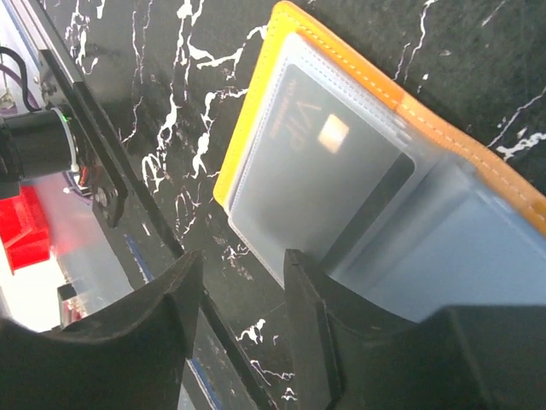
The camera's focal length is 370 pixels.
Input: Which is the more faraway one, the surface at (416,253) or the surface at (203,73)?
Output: the surface at (203,73)
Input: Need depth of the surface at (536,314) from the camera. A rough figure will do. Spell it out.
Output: thirty-five millimetres
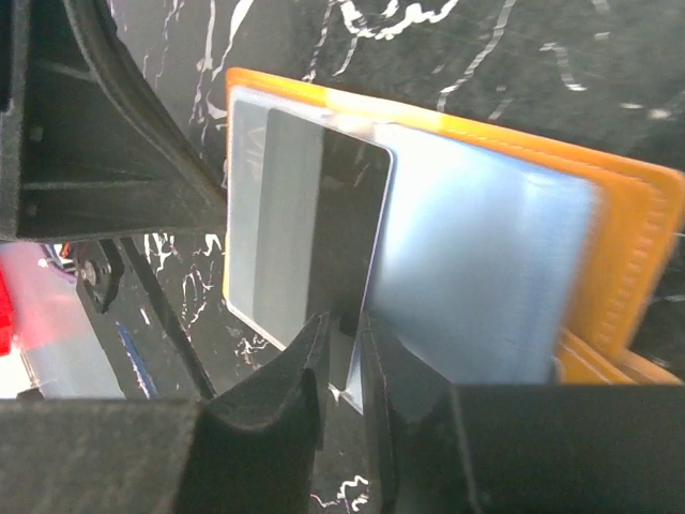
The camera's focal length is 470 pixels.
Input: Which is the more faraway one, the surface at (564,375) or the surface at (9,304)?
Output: the surface at (9,304)
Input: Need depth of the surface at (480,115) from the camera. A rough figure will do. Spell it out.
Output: one hundred seventeen millimetres
